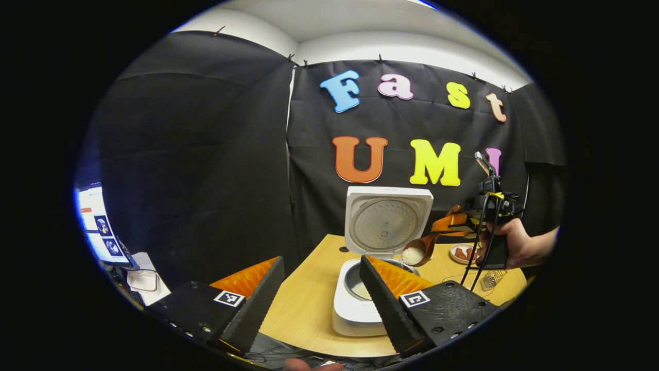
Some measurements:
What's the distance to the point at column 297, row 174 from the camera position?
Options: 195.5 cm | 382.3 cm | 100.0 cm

100.0 cm

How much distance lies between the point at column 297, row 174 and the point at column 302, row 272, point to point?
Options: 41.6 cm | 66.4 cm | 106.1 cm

66.4 cm

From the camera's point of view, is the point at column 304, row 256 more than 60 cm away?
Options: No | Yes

Yes

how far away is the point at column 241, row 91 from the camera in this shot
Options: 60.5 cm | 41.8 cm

60.5 cm

